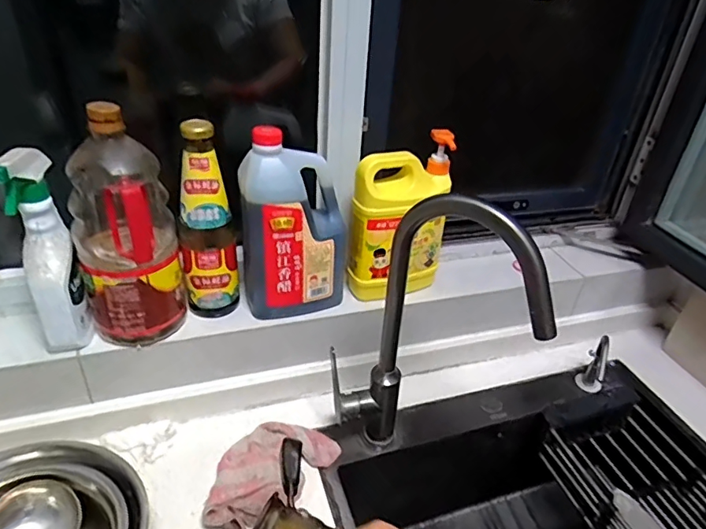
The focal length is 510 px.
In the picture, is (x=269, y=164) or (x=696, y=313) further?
(x=696, y=313)

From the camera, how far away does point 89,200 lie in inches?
22.79

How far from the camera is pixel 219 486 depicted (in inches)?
24.74

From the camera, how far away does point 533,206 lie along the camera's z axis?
935 mm

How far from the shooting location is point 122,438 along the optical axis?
0.661 m

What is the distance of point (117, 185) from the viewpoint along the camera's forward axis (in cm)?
56.8

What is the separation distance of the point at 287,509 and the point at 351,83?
522 millimetres

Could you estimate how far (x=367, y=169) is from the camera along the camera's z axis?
67.5cm

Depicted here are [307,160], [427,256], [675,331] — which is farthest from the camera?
[675,331]

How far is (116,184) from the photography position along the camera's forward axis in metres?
0.566

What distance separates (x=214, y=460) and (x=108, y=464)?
13.6 cm

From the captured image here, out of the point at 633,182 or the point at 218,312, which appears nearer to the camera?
the point at 218,312

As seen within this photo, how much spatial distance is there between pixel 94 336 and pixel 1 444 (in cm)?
17.3

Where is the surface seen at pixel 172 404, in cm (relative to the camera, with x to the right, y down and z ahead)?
(-24.9, 19.5, 72.4)

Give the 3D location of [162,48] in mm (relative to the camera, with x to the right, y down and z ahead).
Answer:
(-497, -568, 1366)

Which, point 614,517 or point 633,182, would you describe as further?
point 633,182

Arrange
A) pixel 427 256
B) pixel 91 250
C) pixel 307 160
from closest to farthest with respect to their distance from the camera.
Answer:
pixel 91 250 → pixel 307 160 → pixel 427 256

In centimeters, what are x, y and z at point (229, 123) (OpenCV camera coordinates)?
(-18.5, -21.3, 78.1)

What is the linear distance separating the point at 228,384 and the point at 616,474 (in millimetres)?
622

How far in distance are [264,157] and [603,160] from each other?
0.683 meters

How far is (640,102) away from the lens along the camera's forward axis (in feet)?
2.805

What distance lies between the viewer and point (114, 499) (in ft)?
1.886

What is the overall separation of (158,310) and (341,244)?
0.830 feet
